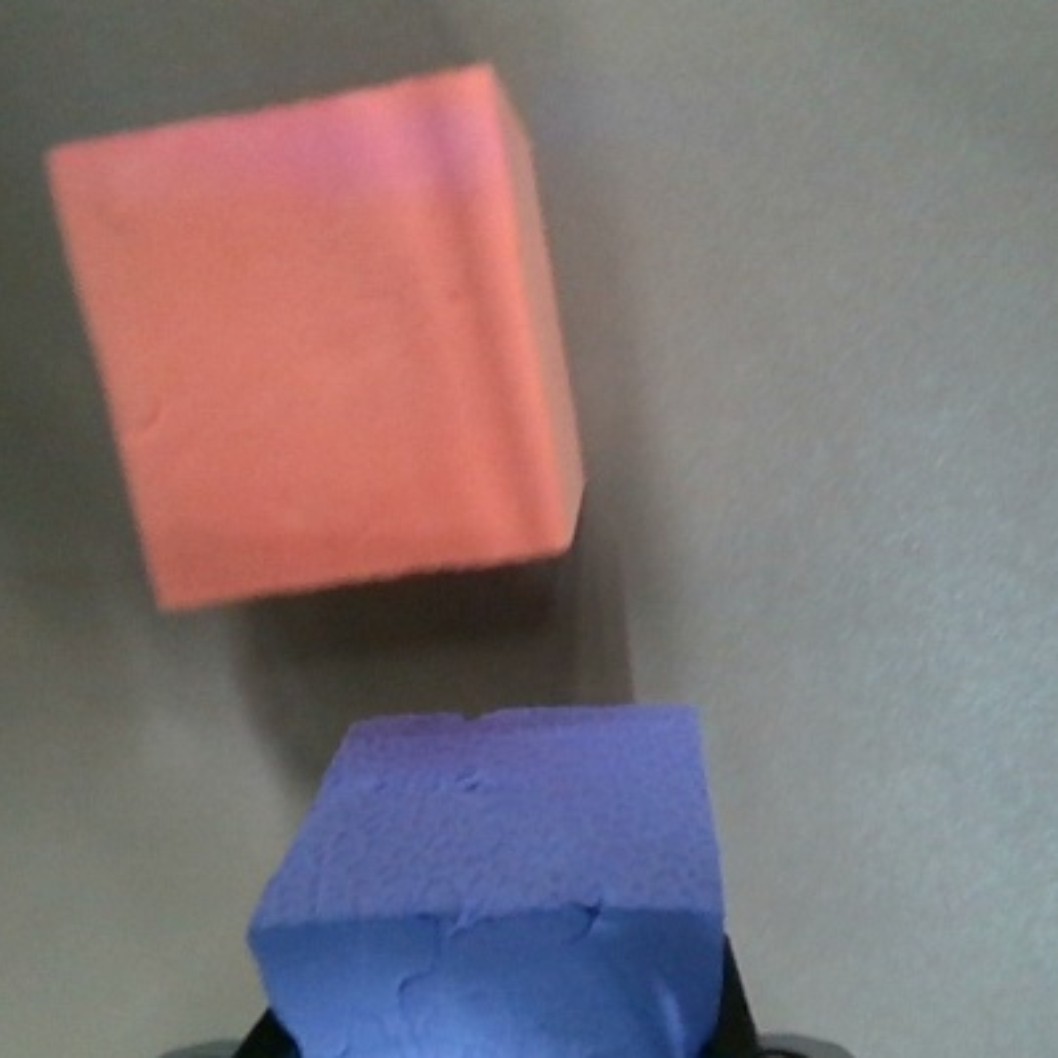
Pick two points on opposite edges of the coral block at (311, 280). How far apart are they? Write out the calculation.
Real size ≈ 6.1 cm
Endpoints: (279, 108), (369, 581)
Size in pixels = sqrt((369 - 279)^2 + (581 - 108)^2) = 481 px
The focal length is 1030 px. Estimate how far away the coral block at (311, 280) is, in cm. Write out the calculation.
Distance = focal length * real size / size in pixels = 1030 * 6.1 / 481 = 13.1 cm
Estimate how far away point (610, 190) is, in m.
0.179
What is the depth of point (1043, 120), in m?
0.172
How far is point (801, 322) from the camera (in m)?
0.183
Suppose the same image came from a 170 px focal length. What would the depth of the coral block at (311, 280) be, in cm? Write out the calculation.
Distance = focal length * real size / size in pixels = 170 * 6.1 / 481 = 2.2 cm
